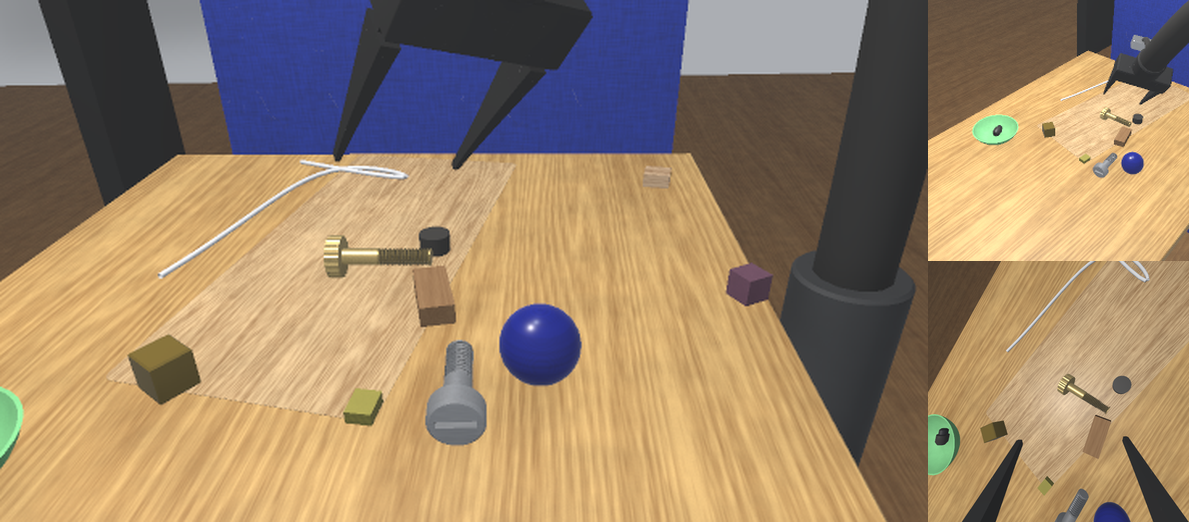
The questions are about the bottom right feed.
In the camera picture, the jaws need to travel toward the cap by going up.
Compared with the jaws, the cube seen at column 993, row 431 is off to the left.
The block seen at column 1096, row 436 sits 10.7 centimeters from the gripper's fingertips.
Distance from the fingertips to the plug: 35.4 centimeters.
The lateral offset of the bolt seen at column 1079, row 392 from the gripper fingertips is 1.2 centimeters right.
